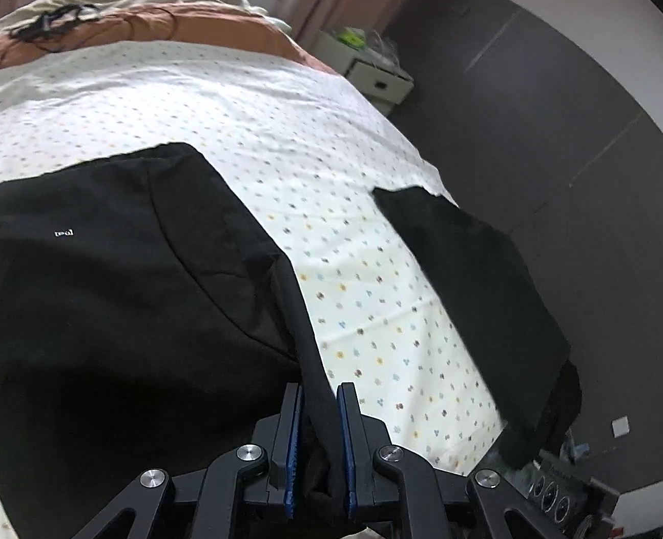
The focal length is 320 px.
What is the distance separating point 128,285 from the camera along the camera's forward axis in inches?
6.70

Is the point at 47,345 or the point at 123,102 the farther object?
the point at 123,102

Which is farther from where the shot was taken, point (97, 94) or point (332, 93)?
point (332, 93)

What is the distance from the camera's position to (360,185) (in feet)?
1.53

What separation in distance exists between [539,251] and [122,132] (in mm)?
1513

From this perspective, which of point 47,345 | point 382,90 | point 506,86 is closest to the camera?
point 47,345

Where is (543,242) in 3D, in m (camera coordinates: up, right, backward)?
(0.153, 0.958, -1.188)

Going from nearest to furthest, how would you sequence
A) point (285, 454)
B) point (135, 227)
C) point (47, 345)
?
point (285, 454), point (47, 345), point (135, 227)

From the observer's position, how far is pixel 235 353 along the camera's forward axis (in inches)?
6.89

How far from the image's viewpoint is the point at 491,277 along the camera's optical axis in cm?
46.0

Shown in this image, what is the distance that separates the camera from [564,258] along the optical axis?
1129 millimetres

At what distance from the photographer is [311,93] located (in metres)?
0.61

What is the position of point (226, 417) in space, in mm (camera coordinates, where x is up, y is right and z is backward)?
(-85, -61, -161)

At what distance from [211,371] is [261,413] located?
3.9cm

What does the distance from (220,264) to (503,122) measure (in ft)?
4.76

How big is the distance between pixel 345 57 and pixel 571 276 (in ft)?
4.59

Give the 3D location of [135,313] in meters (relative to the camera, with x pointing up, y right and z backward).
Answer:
(-0.024, -0.119, -0.163)

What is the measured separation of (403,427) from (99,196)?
1.128ft

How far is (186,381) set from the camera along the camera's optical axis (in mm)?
153

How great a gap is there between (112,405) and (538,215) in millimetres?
1518

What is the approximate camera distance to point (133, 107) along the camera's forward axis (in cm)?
37.7

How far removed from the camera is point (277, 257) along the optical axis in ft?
0.73

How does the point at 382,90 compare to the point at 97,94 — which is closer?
the point at 97,94
